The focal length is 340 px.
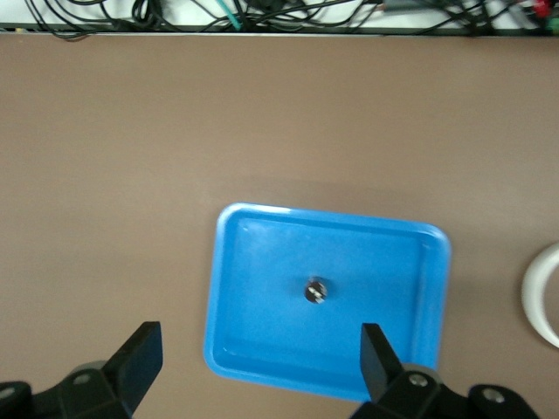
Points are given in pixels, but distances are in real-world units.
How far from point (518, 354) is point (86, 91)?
78.9 centimetres

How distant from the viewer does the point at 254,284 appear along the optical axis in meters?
0.53

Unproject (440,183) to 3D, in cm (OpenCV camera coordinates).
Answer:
(23.3, -4.3, 49.6)

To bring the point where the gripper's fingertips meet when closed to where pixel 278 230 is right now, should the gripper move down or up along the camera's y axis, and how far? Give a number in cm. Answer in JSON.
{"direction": "up", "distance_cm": 3.6}

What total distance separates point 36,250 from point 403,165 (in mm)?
620

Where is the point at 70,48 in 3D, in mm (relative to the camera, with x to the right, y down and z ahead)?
(-358, -279, 567)

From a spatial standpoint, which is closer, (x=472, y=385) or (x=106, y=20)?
(x=472, y=385)

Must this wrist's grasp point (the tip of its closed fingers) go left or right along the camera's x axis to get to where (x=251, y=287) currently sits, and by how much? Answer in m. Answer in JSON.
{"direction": "left", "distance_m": 0.037}

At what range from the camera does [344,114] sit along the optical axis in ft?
1.68

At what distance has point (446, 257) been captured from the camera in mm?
465

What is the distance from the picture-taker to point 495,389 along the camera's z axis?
0.314 ft

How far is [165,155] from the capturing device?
0.55 m

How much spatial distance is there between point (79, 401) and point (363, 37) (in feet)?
1.82

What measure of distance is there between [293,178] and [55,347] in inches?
19.42

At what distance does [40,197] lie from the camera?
57.3 centimetres

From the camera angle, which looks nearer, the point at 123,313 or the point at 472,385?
the point at 472,385

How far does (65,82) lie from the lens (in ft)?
1.86

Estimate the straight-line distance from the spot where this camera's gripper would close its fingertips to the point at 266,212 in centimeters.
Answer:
34.2

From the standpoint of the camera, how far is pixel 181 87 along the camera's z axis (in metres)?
0.54

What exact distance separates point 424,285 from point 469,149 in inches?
8.20

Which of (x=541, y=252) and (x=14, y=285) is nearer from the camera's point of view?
(x=541, y=252)

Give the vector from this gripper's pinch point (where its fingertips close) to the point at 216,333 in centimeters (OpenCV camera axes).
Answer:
(-9.0, 12.1, 34.8)

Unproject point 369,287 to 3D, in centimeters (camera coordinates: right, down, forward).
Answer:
(13.2, 11.2, 50.8)

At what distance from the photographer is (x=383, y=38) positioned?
50.7 cm

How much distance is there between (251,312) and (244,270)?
0.07 metres
